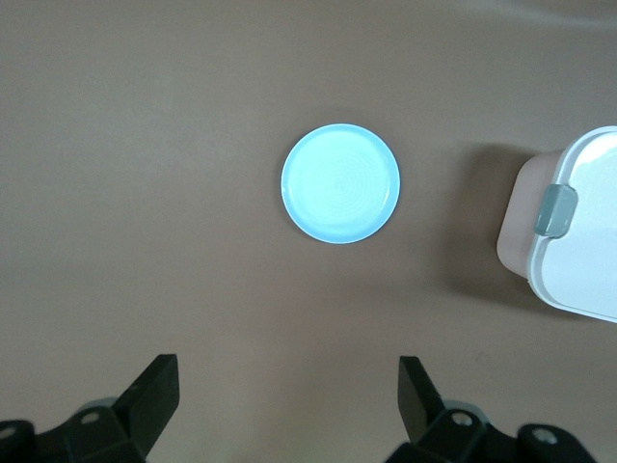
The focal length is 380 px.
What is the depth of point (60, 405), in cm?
64.4
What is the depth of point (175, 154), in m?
0.59
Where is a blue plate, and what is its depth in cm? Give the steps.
Pixel: (341, 177)
Endpoints: (340, 123), (340, 243)
Span in the image = 243 − 123 = 120 px
True span ≈ 18.7 cm
Distance = focal length × true span ÷ span in the image = 380 × 18.7 ÷ 120 = 59.2 cm
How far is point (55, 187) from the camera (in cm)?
59.2
